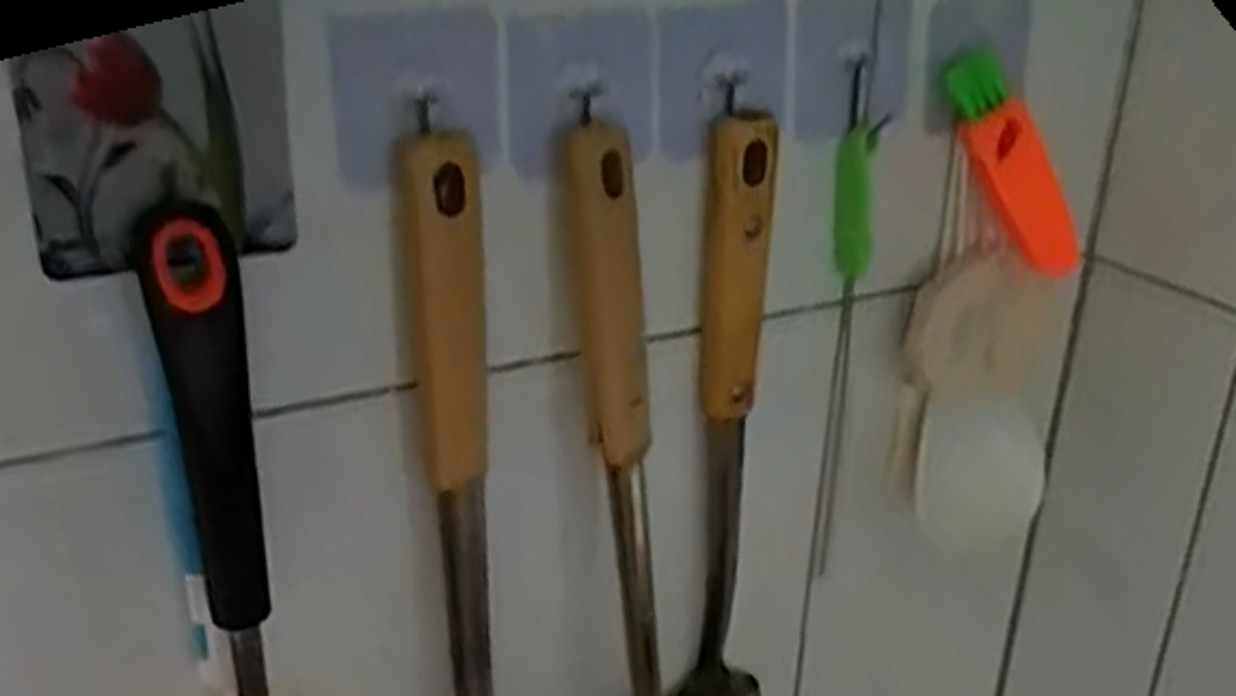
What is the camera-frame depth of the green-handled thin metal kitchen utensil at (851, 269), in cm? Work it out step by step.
Opposite edges: (848, 131), (823, 571)
Real span across the view ≈ 18.9 cm
Apparent span = √((848 - 823)² + (571 - 131)²) = 441 px
Focal length ≈ 1220 px
Depth = focal length · real span / apparent span = 1220 · 18.9 / 441 = 52.3 cm
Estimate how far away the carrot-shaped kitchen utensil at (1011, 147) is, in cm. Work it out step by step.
Opposite edges: (965, 51), (1057, 278)
Real span across the view ≈ 10.0 cm
Apparent span = √((1057 - 965)² + (278 - 51)²) = 245 px
Depth = focal length · real span / apparent span = 1220 · 10.0 / 245 = 49.8 cm
